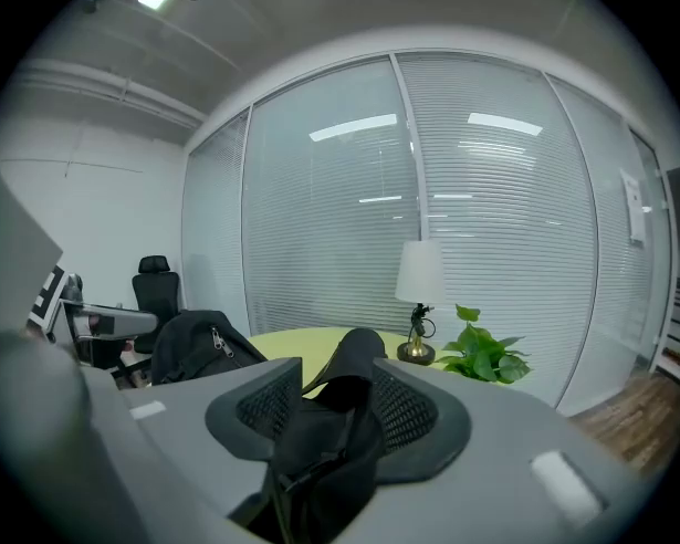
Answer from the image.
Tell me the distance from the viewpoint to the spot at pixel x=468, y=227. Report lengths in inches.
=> 23.8 in from the camera.
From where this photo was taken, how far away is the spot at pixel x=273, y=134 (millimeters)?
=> The depth is 891 mm.
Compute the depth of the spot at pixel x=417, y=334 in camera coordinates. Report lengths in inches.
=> Depth: 17.8 in.
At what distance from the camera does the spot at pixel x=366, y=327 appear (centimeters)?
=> Roughly 79.1 cm.
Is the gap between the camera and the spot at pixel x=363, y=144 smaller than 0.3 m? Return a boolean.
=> false
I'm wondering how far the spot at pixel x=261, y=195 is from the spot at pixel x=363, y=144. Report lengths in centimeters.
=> Around 67.6 cm, point to point.
